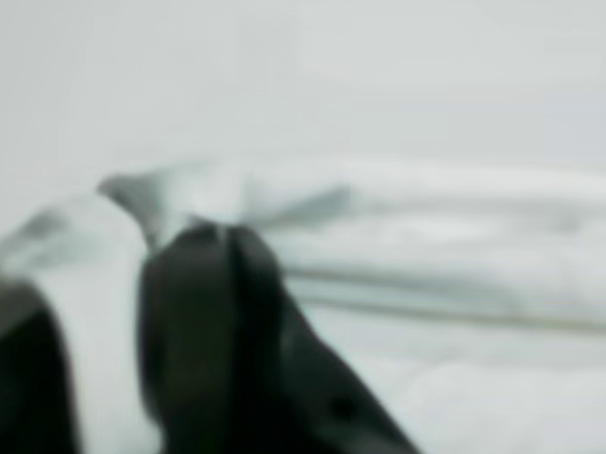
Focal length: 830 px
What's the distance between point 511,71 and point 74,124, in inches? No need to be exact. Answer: 11 inches
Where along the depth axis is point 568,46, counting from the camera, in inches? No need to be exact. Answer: 23 inches
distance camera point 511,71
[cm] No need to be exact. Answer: 58 centimeters
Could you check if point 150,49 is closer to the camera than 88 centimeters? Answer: Yes
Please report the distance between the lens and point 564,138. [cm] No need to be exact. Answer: 60 centimeters
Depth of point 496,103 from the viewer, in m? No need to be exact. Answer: 0.58 meters
